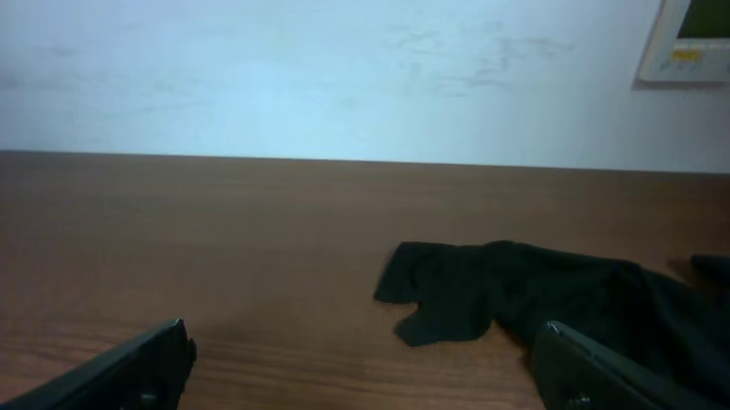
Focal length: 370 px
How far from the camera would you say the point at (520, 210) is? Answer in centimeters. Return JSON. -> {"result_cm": 48.7}
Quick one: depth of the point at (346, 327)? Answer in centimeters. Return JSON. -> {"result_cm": 31.5}
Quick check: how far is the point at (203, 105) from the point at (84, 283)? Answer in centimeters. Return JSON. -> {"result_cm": 34.2}
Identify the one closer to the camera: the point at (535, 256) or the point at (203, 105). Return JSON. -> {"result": "point at (535, 256)"}
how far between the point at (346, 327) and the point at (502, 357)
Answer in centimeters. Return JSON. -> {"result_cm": 12.7}
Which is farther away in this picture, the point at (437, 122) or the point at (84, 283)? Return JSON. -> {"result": "point at (437, 122)"}
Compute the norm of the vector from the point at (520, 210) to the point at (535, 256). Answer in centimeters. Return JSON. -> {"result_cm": 13.5}
